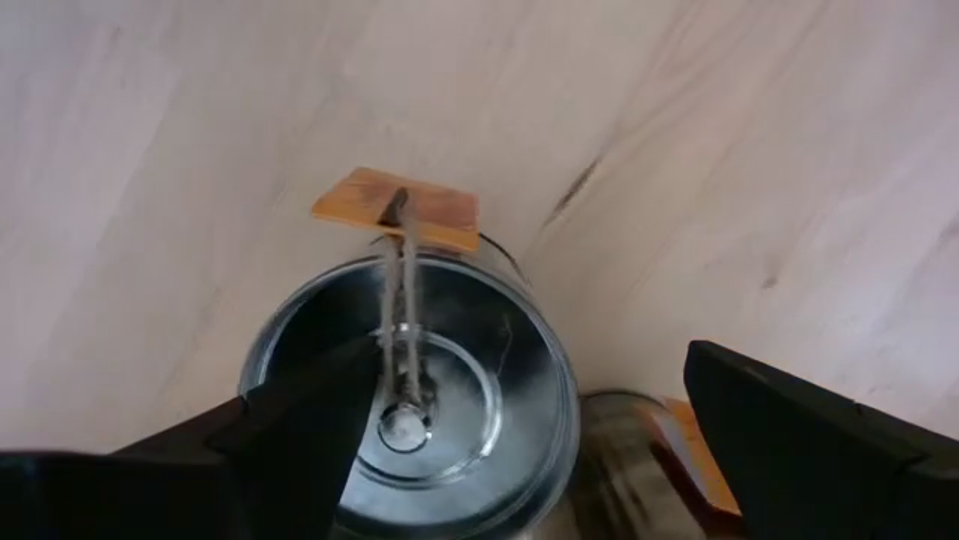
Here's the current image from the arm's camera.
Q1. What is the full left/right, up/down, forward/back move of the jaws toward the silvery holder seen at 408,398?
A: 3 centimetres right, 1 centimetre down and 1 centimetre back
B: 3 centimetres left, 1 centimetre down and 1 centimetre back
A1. B: 3 centimetres left, 1 centimetre down and 1 centimetre back

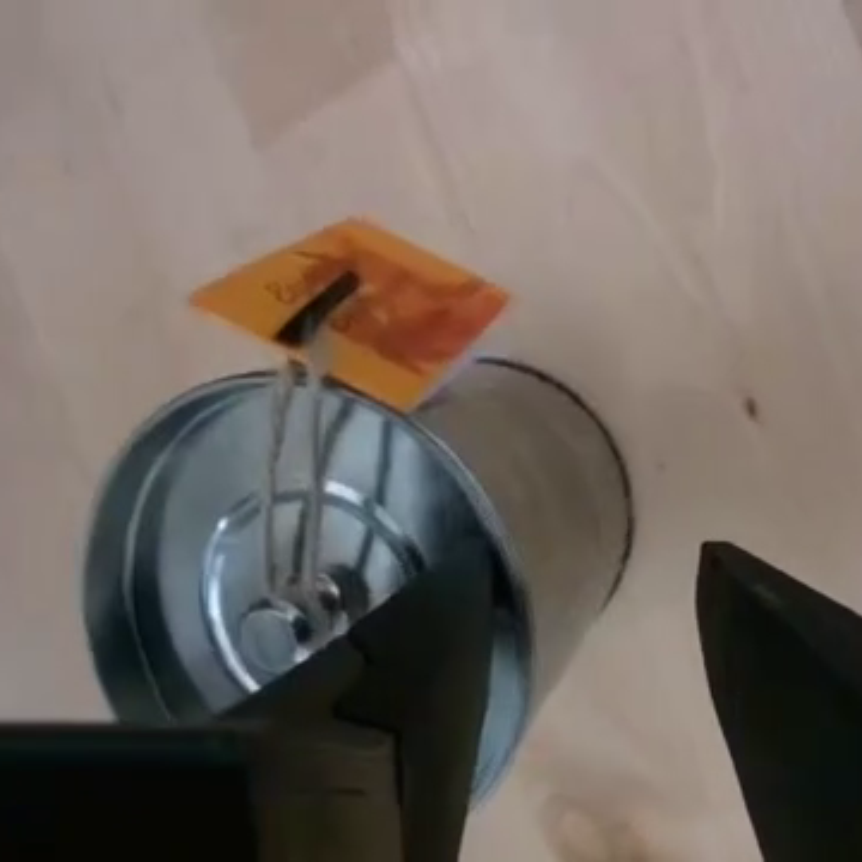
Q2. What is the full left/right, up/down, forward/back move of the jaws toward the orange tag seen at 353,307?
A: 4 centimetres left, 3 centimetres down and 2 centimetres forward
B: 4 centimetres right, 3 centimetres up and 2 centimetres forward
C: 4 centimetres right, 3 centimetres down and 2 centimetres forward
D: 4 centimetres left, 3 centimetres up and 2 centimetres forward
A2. D: 4 centimetres left, 3 centimetres up and 2 centimetres forward

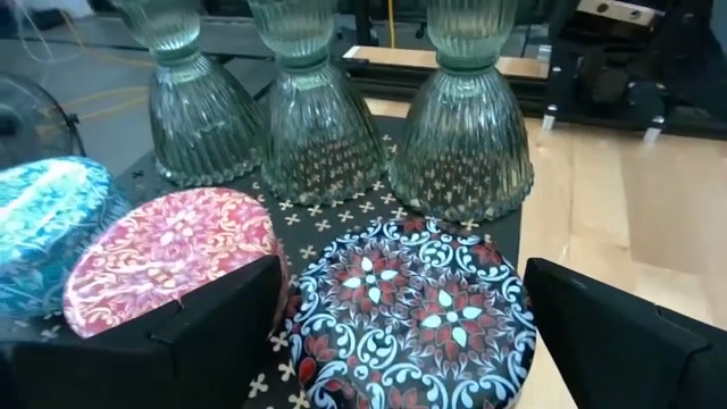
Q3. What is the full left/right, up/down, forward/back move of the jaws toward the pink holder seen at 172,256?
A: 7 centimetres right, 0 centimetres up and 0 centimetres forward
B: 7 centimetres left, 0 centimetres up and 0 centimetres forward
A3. B: 7 centimetres left, 0 centimetres up and 0 centimetres forward

